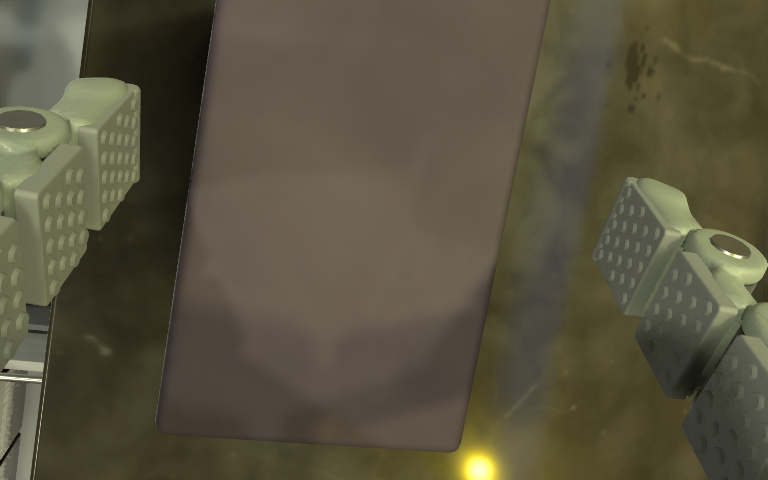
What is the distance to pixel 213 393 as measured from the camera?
6.05 inches

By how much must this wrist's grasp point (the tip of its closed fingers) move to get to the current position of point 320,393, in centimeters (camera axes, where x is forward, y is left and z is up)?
(1.1, 1.5, -4.8)

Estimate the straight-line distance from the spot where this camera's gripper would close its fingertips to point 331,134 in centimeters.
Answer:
1.6

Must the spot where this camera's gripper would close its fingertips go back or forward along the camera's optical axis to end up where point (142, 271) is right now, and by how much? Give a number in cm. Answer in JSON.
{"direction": "forward", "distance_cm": 16.1}

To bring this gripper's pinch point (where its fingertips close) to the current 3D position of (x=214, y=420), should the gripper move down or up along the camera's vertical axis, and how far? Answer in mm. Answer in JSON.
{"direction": "down", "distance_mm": 53}

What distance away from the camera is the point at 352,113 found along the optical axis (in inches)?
5.95

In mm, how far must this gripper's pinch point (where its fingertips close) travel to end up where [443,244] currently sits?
23

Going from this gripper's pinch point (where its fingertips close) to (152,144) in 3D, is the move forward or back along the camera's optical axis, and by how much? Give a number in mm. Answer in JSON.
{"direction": "forward", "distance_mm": 153}

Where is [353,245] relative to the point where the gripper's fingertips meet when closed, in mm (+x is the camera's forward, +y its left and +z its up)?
(7, 7, -13)

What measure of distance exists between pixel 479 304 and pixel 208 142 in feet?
0.243

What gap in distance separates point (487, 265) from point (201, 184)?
6.9cm

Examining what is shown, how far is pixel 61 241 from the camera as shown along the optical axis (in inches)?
4.44

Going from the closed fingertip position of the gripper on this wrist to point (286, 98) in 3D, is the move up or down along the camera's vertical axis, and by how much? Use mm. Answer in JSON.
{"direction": "up", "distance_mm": 19}

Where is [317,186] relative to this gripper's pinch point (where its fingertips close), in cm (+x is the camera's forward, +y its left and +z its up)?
(0.3, 1.5, 0.0)

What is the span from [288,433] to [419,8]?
0.102 meters

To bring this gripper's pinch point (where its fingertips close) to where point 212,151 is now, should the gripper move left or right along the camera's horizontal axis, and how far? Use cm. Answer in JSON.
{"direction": "left", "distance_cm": 3.7}

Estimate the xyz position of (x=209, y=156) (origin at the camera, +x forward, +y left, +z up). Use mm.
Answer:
(145, 37, 18)

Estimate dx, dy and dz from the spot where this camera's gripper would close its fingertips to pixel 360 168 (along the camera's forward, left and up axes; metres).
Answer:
(0.004, 0.005, 0.004)

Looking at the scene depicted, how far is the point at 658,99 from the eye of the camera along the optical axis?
359 mm

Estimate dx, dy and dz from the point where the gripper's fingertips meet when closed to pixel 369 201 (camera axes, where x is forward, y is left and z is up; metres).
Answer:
(0.006, 0.003, -0.003)
